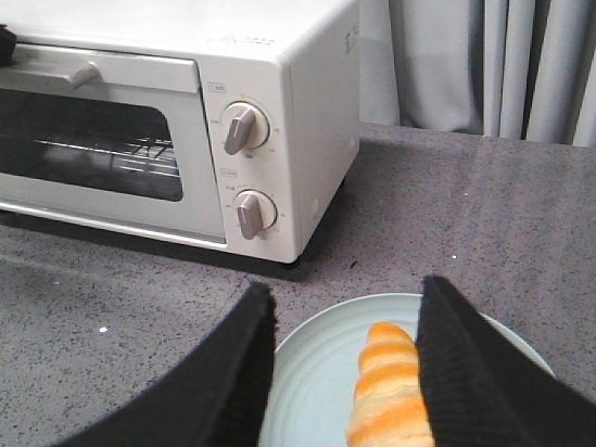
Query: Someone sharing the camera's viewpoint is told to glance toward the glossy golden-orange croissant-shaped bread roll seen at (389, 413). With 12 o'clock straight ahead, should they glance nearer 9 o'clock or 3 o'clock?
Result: 3 o'clock
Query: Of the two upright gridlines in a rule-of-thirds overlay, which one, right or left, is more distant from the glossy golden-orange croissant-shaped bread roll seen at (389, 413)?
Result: left
